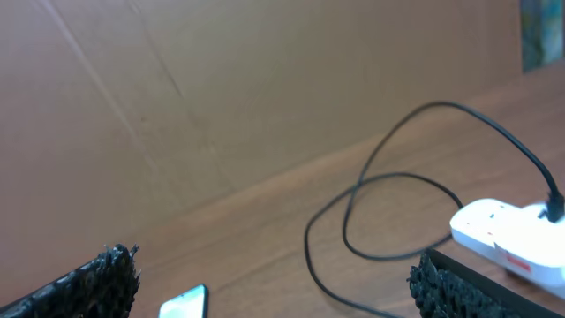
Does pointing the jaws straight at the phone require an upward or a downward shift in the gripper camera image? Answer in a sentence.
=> Aiming the end effector at the phone requires, in the camera image, a move down.
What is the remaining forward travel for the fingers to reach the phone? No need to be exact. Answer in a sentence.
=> The remaining forward travel before the fingers are even with the phone is 21 centimetres.
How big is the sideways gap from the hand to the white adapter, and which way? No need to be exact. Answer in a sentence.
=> The horizontal offset in the image from the tool tip to the white adapter is 20 centimetres to the right.
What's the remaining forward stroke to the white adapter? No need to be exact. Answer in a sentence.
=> The fingertips would come level with the white adapter after a forward move of 14 centimetres.
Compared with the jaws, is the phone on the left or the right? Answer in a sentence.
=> With respect to the fingers, the phone is located on the left.
